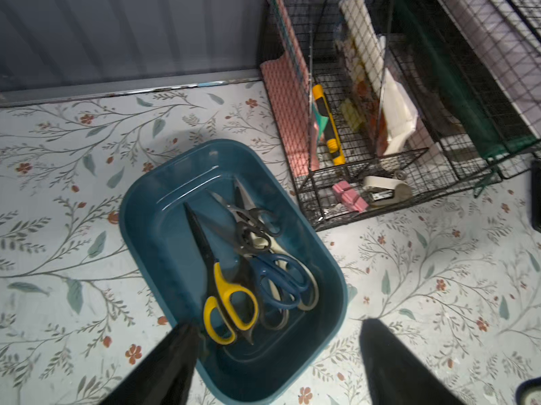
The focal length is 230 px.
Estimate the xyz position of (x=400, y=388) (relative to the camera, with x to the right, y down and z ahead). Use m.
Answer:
(0.039, 0.052, 0.067)

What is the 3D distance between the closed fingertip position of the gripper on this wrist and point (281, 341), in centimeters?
20.7

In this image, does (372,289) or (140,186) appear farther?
(372,289)

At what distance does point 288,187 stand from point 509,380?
0.387 meters

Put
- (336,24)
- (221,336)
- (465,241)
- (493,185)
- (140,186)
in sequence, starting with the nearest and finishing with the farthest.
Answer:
(140,186), (221,336), (336,24), (465,241), (493,185)

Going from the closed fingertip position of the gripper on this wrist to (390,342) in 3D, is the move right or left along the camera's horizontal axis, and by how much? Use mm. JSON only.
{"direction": "right", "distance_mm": 38}

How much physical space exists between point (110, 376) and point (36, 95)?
0.374 meters

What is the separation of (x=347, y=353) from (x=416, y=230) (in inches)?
8.00

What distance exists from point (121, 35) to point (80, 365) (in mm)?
393

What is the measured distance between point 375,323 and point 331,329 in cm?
15.6

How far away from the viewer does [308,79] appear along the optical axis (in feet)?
0.801

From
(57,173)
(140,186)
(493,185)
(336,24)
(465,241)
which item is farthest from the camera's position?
(493,185)

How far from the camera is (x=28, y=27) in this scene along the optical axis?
0.294 meters

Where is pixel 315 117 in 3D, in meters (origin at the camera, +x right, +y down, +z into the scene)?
(0.049, -0.086, 0.242)

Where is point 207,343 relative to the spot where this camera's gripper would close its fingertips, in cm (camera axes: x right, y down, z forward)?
(-7.1, 9.4, 15.5)

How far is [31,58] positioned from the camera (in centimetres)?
32.6

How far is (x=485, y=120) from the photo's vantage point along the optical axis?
27.8 cm

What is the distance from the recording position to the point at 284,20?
0.274m

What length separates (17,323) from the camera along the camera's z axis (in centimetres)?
24.8

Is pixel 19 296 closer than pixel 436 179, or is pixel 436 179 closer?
pixel 19 296

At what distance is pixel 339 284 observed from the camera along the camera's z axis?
0.824 feet

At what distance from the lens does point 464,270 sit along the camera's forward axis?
34.2cm

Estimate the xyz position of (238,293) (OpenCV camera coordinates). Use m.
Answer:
(-0.039, 0.105, 0.283)

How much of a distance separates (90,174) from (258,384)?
12.48 inches

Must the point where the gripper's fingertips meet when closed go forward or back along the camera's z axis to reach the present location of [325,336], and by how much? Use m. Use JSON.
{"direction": "forward", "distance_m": 0.134}

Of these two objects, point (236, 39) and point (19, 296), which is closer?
point (19, 296)

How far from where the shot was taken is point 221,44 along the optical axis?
0.377 metres
